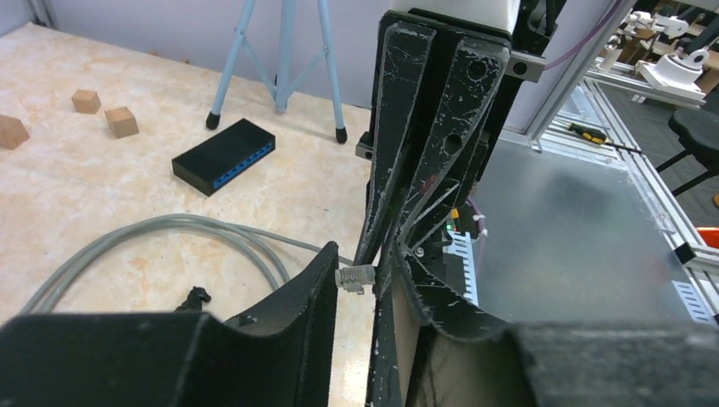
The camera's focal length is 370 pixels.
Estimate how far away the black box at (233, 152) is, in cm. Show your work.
True size ≈ 14.5 cm
Endpoints: (185, 180), (269, 132)
Size in pixels = √((269 − 185)² + (180 − 132)²) = 97 px
Distance = focal length × true size ÷ size in pixels = 370 × 14.5 ÷ 97 = 55.3 cm
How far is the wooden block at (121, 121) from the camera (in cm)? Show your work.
True size ≈ 4.1 cm
Endpoints: (118, 108), (126, 136)
Size in pixels = √((126 − 118)² + (136 − 108)²) = 29 px
Distance = focal length × true size ÷ size in pixels = 370 × 4.1 ÷ 29 = 52.3 cm
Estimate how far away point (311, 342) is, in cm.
6.9
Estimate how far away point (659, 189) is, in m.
0.762
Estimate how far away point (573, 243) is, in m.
0.591
